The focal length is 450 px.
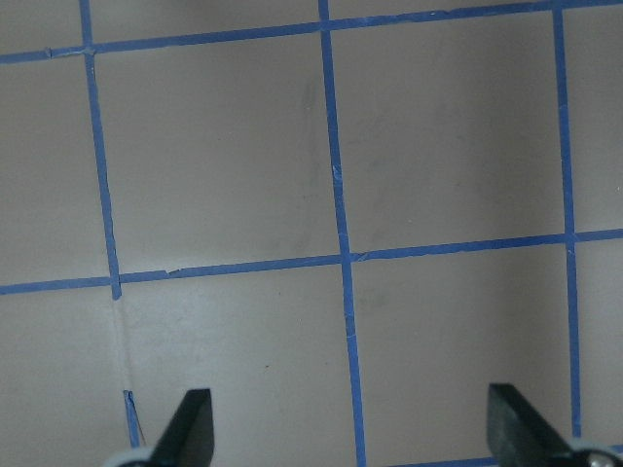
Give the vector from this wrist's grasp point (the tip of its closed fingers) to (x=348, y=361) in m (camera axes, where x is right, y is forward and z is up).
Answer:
(0.026, 0.331, -0.081)

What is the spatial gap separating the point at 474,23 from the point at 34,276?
1.742 feet

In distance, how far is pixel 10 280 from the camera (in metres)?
0.484

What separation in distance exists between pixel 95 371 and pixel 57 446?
0.323 feet

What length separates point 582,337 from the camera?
0.488m

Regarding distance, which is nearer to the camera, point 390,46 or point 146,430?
point 390,46

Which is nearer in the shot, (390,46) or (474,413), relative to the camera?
(390,46)

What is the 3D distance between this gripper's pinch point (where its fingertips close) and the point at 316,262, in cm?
32.3

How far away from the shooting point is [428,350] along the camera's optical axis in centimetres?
49.0

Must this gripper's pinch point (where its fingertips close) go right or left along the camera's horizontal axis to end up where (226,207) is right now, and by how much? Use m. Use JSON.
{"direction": "left", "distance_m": 0.104}

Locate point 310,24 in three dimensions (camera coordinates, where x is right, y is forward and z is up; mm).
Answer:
(-4, 461, 213)

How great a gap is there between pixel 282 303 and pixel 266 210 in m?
0.101

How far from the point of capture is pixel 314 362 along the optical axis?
49.1 cm

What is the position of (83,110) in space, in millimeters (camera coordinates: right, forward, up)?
(-238, 468, 128)

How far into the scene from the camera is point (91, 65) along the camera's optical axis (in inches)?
18.26

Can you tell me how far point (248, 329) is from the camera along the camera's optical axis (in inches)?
19.22

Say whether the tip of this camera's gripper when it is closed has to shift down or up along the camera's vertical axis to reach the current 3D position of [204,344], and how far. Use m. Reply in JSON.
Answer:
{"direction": "down", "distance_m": 0.063}

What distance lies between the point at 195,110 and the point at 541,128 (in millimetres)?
359

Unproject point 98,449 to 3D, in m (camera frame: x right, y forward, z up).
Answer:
(-0.238, 0.500, -0.240)

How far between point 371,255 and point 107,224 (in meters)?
0.281

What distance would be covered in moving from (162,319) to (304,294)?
0.155 meters

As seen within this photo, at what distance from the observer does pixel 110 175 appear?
1.555ft

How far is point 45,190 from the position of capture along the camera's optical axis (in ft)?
1.559

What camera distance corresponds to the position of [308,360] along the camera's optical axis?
0.491m
